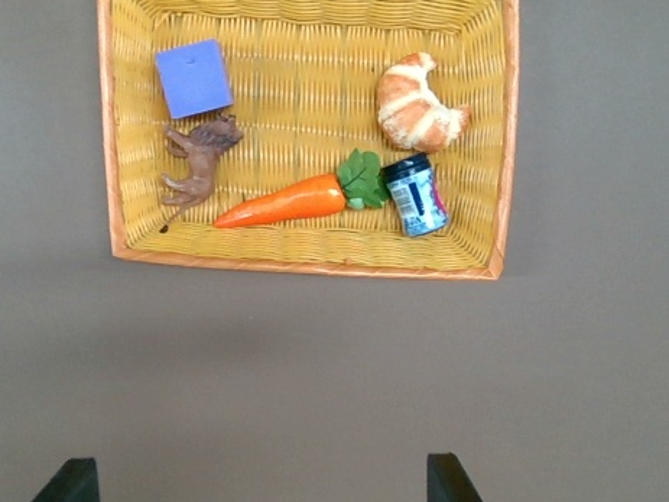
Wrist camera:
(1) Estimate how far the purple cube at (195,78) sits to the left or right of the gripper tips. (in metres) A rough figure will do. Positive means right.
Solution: -0.09
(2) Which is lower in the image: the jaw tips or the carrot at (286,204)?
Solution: the jaw tips
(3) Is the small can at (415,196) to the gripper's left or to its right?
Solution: right
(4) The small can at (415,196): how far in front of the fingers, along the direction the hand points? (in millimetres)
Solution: 407
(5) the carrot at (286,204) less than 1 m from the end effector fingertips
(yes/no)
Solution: yes
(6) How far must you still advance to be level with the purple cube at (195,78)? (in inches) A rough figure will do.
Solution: 15
